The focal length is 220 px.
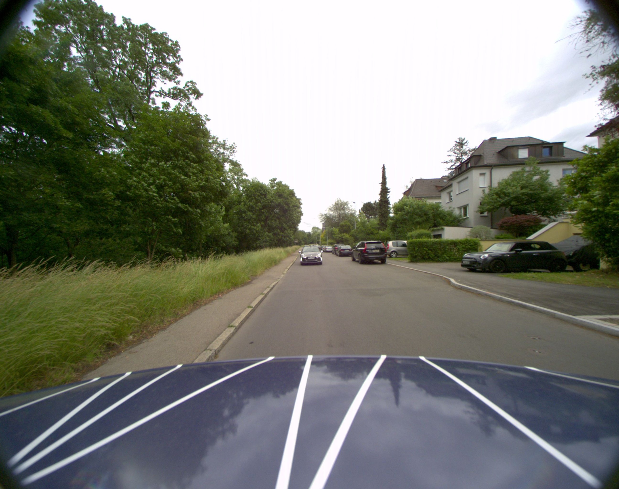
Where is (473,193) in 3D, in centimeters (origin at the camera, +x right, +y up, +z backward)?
(1637, 536, -2189)

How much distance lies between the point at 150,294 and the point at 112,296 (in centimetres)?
64

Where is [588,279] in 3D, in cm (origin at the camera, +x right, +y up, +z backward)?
(936, -111, -732)

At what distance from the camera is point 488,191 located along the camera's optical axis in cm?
2147

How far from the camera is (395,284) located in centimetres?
853

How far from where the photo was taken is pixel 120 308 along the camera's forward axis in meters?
3.31

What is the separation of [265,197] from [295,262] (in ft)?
41.9

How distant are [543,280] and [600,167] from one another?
150 inches

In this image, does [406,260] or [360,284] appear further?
[406,260]

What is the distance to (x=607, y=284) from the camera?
258 inches

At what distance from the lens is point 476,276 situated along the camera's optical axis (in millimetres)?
9604

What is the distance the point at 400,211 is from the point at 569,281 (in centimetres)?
1784

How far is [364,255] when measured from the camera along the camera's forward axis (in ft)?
51.4

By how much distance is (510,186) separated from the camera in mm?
19168

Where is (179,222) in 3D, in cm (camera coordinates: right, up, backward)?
(-761, 144, -1264)

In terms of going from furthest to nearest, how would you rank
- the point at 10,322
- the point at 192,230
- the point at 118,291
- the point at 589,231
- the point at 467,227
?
the point at 467,227 → the point at 192,230 → the point at 589,231 → the point at 118,291 → the point at 10,322

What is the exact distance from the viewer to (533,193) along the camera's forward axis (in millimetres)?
17425

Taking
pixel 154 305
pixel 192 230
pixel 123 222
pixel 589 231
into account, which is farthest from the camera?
pixel 192 230

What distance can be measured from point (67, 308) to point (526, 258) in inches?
555

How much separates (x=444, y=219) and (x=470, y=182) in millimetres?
4369

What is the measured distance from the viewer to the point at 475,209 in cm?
2165

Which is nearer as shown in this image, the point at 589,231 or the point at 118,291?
the point at 118,291

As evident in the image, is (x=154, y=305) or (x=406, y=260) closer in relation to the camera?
(x=154, y=305)
